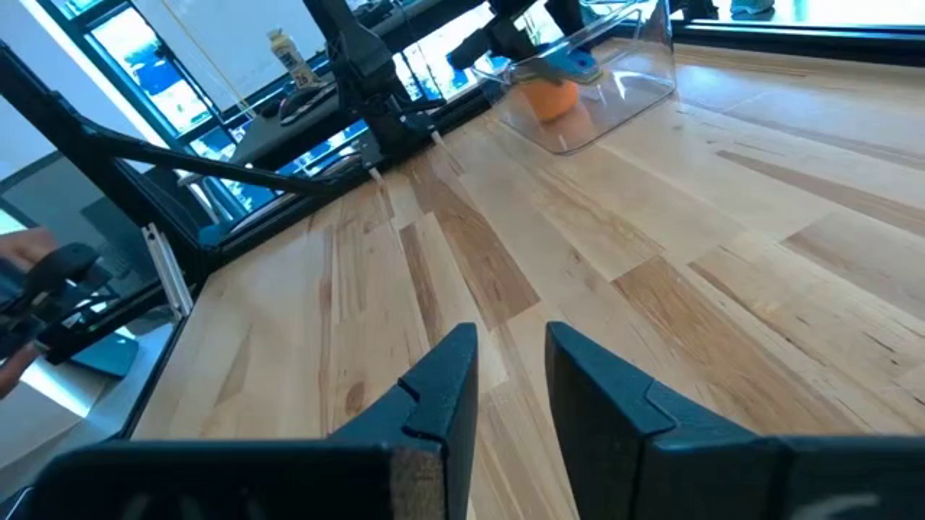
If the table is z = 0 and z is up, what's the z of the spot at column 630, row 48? roughly 63 mm
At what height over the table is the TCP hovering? roughly 141 mm
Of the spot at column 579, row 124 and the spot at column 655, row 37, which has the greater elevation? the spot at column 655, row 37
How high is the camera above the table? roughly 217 mm
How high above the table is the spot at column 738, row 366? roughly 0 mm
